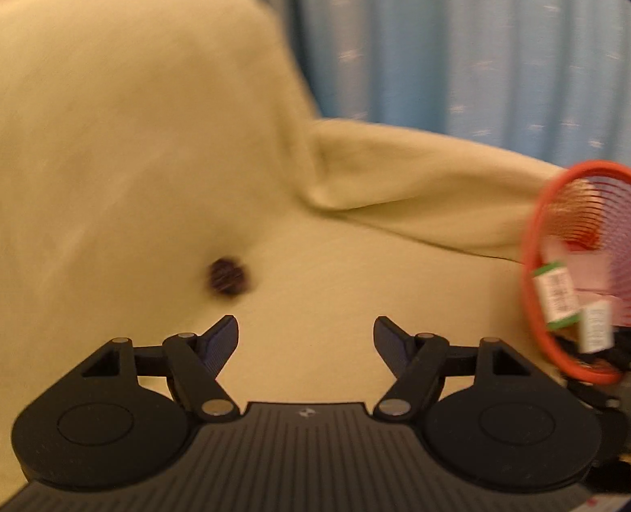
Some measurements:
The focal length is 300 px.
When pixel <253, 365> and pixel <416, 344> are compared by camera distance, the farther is pixel <253, 365>.
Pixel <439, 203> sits 46.0cm from the camera.
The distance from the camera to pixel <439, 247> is 48.5cm.
